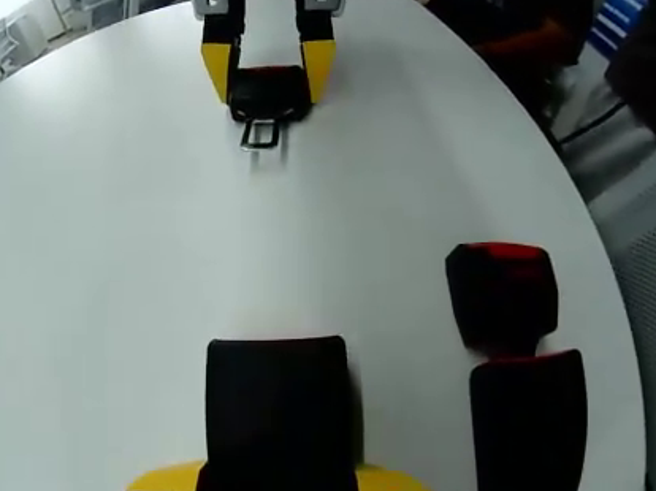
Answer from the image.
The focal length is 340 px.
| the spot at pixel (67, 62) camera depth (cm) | 32.7 |
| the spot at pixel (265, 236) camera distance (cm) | 16.7 |
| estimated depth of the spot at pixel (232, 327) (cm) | 14.2 |
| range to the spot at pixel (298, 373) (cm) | 10.4 |
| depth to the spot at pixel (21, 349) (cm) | 12.4 |
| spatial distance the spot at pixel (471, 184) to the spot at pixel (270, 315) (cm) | 14.7 |
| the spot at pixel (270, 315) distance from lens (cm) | 14.6 |
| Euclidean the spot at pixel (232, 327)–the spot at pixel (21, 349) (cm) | 13.2 |
